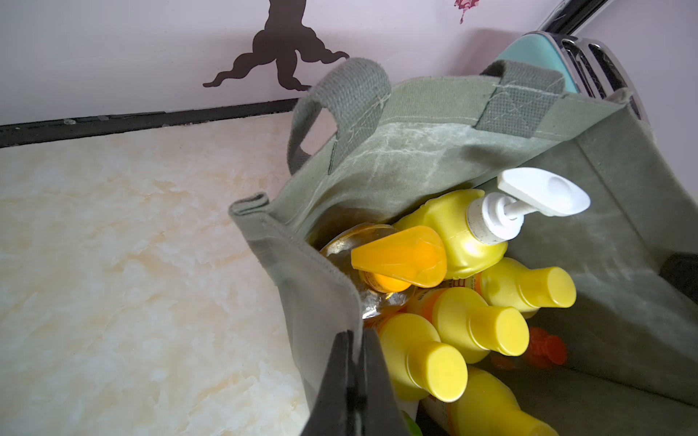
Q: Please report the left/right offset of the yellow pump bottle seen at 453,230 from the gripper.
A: 8.2 centimetres right
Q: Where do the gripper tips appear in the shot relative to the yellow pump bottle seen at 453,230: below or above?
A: below
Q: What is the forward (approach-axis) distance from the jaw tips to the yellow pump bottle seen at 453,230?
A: 10.7 centimetres
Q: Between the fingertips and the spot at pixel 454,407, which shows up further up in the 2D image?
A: the fingertips
